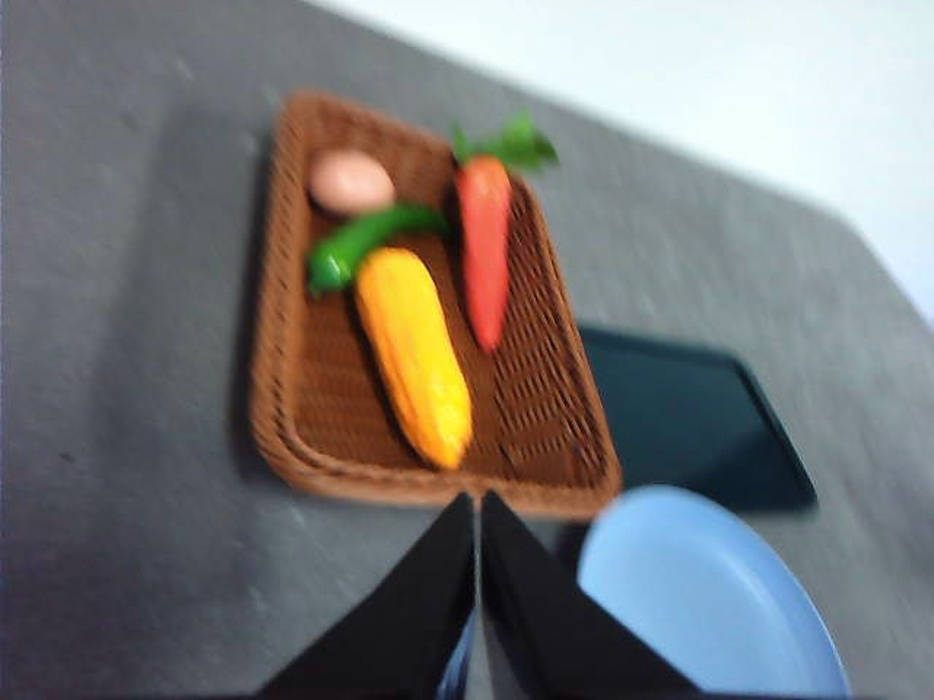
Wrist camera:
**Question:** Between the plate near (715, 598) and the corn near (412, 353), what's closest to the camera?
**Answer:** The corn

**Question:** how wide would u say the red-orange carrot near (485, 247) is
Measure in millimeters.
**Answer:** Roughly 33 mm

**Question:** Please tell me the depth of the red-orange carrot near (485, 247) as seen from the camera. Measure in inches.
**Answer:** Roughly 18 in

